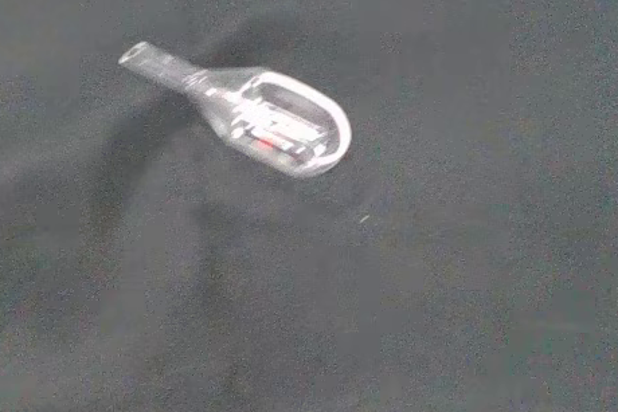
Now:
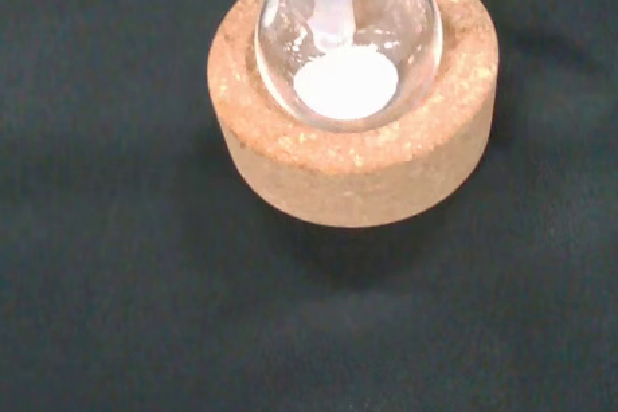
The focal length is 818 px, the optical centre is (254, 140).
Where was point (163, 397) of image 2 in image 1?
out of view
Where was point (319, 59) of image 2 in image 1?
out of view
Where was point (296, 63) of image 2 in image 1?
out of view
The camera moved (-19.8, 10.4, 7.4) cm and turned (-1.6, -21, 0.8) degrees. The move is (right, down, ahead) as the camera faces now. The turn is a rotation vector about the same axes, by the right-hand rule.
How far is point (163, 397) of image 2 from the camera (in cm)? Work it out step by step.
In image 1: out of view, so can't triangulate
Estimated depth ≈ 20.2 cm
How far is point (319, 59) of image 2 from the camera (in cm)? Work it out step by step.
In image 1: out of view, so can't triangulate
Estimated depth ≈ 20.4 cm
